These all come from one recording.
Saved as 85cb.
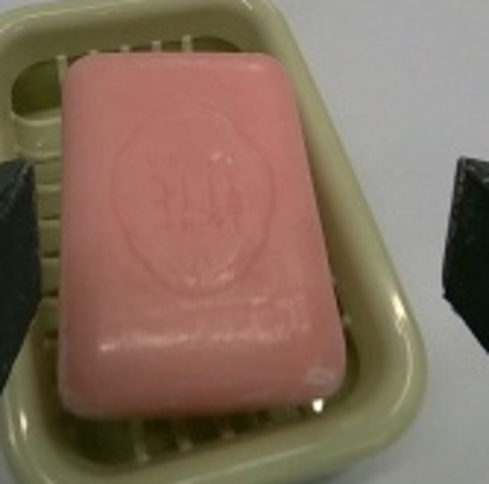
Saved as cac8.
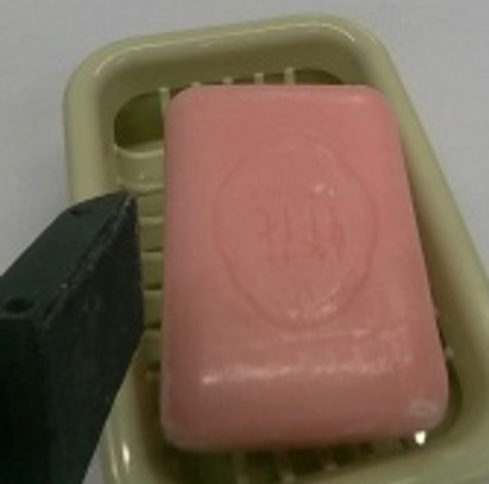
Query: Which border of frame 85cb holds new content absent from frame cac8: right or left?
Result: right
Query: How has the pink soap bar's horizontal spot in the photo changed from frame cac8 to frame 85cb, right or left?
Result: left
